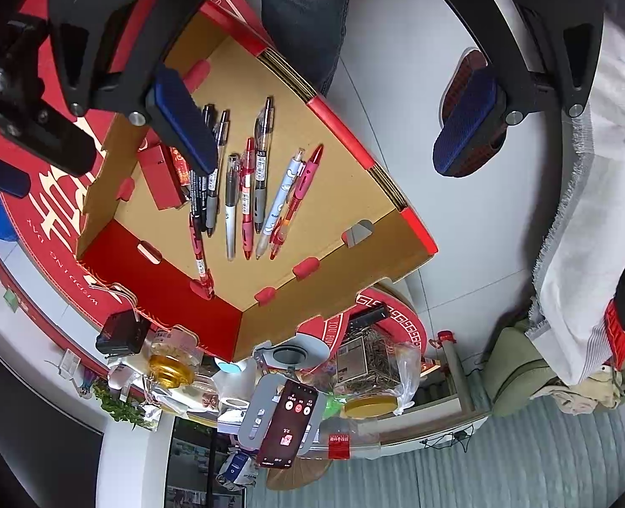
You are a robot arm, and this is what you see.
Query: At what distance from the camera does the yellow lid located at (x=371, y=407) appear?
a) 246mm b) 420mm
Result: b) 420mm
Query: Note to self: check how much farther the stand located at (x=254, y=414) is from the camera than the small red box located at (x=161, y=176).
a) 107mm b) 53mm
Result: a) 107mm
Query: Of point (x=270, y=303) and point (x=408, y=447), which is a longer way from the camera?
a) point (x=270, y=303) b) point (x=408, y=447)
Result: b) point (x=408, y=447)
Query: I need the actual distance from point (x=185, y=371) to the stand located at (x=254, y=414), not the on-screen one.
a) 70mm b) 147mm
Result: b) 147mm
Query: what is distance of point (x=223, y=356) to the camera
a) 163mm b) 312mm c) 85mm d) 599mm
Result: b) 312mm
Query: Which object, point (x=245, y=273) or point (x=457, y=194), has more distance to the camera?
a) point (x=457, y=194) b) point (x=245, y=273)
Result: a) point (x=457, y=194)
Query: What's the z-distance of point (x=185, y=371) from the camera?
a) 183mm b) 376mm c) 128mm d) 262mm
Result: b) 376mm
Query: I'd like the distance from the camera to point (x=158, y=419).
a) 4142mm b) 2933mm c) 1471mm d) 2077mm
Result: c) 1471mm
